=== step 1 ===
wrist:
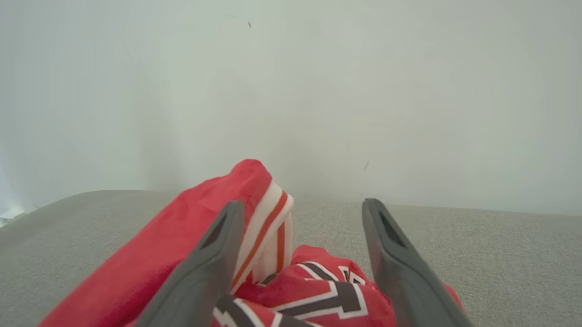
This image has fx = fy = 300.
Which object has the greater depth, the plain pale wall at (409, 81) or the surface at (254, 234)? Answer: the plain pale wall at (409, 81)
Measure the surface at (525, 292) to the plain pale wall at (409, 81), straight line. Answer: 32.3 centimeters
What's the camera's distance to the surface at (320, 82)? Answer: 48.7 centimeters
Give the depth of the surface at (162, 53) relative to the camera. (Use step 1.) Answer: 57.7 centimeters
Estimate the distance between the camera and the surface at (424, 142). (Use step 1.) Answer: 46.0 centimeters
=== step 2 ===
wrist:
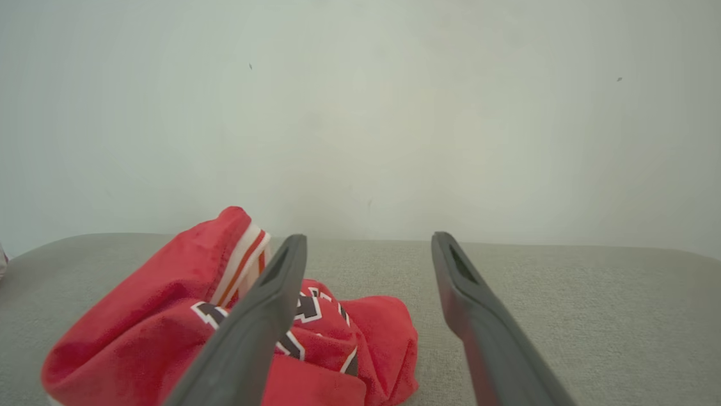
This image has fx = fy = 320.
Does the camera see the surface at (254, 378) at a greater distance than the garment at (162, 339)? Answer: nope
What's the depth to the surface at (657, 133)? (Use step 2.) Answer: 44.0 centimeters
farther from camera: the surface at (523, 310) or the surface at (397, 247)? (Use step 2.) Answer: the surface at (397, 247)
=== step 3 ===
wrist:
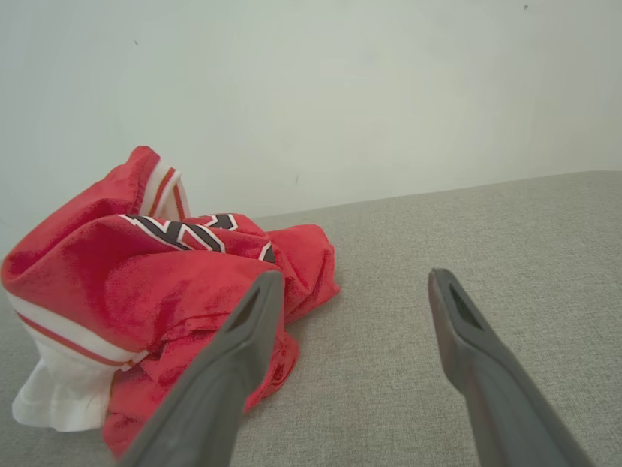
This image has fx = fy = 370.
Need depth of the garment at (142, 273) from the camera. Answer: 21.7 centimeters
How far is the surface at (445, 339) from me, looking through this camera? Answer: 8.6 centimeters
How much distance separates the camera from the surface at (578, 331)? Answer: 21.0 centimeters
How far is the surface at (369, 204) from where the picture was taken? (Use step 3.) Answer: 45.8 centimeters
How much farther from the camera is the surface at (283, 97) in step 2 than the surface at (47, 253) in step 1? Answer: 19.1 centimeters
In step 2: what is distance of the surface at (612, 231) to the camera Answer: 50.1 centimeters
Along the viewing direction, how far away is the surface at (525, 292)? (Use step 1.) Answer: 20.3 centimeters
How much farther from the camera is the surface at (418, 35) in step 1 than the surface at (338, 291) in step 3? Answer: 14.0 centimeters
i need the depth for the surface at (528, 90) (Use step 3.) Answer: 52.8 centimeters
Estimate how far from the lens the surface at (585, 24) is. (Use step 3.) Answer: 48.0 centimeters
